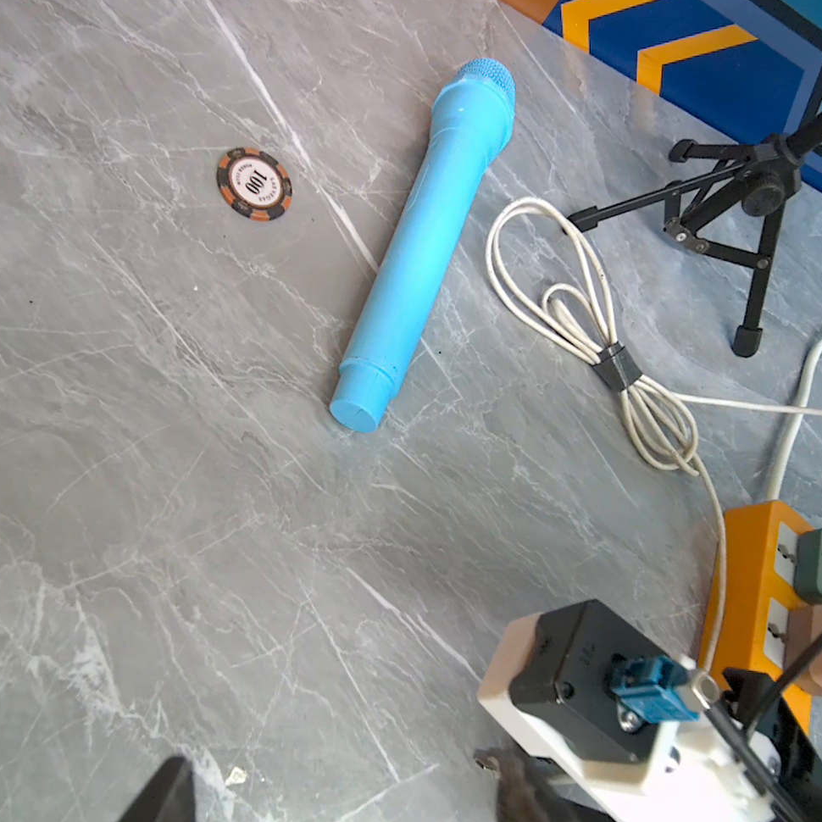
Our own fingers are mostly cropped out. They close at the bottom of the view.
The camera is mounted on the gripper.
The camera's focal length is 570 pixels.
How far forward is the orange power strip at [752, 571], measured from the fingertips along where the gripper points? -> 20.9 cm
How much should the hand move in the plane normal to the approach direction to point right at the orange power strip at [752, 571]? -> Right: 23.7 cm, down: 11.8 cm
